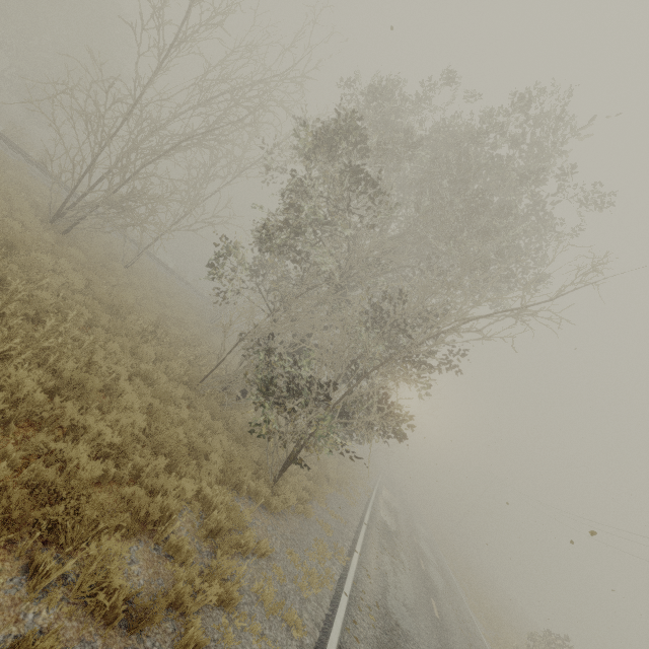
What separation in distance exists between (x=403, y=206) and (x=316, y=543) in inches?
519

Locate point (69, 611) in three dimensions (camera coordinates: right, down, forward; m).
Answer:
(-2.58, 2.90, 3.28)

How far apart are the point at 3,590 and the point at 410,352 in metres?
9.63

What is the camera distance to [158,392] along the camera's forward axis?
8.25 metres

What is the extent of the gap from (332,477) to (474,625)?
31.8 feet

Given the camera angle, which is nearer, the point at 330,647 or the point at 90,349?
the point at 330,647

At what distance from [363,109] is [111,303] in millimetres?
13088

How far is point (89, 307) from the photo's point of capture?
369 inches

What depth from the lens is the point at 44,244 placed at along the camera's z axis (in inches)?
445

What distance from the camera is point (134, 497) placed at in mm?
4785

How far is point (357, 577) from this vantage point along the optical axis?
938 cm

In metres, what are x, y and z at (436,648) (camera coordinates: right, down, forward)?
(3.26, 9.41, 9.43)

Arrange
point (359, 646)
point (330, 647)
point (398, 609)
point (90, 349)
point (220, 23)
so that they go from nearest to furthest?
point (330, 647) < point (359, 646) < point (90, 349) < point (398, 609) < point (220, 23)

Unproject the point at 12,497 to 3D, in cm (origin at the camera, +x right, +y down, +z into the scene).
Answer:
(-327, 181, 340)

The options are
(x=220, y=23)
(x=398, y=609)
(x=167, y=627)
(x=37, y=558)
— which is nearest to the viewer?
(x=37, y=558)

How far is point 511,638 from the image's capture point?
19844mm

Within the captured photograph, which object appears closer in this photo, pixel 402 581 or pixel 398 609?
pixel 398 609

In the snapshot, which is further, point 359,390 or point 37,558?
point 359,390

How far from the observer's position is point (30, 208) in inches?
515

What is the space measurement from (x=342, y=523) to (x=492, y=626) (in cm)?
1542

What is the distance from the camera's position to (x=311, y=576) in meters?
7.44

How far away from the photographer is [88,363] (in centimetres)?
670
